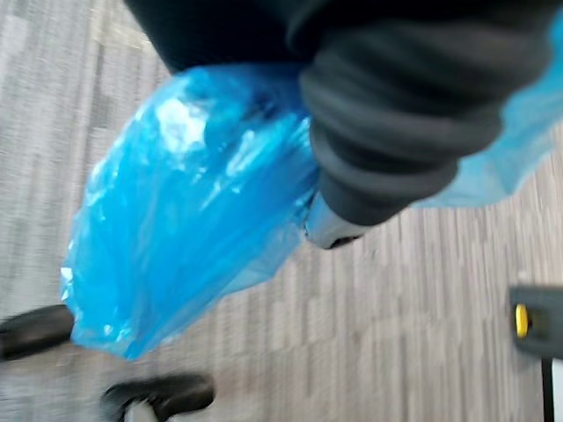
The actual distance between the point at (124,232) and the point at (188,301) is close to 0.040 meters.
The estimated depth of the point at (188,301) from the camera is 0.118 meters.
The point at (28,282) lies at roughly 0.433 meters from the camera.
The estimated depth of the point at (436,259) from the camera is 1.069 meters.
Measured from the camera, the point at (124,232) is 0.113 meters away.
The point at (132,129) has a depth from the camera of 0.093 meters.
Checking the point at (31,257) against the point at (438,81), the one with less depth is the point at (438,81).
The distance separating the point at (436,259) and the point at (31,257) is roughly 1.196 meters.
